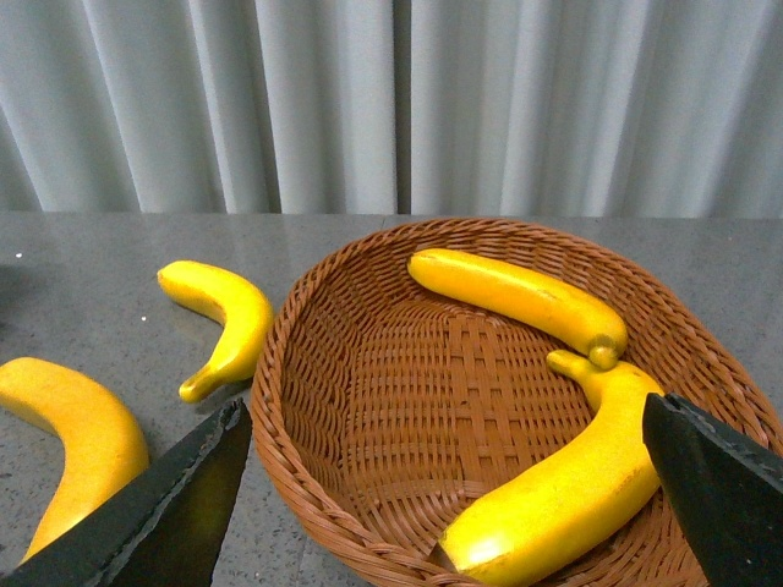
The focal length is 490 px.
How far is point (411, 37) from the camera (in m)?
0.527
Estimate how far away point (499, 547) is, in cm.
18.8
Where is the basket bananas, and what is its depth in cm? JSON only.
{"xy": [514, 294], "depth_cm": 36.3}
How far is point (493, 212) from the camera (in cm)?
63.4
